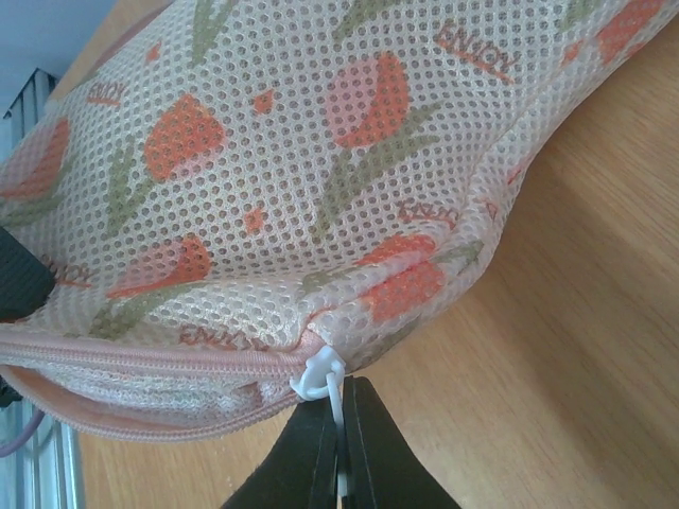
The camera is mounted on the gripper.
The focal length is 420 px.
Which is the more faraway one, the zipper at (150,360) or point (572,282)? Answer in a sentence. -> The more distant is point (572,282).
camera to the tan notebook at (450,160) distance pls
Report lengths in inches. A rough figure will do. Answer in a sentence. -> No tan notebook in view, so I can't say.
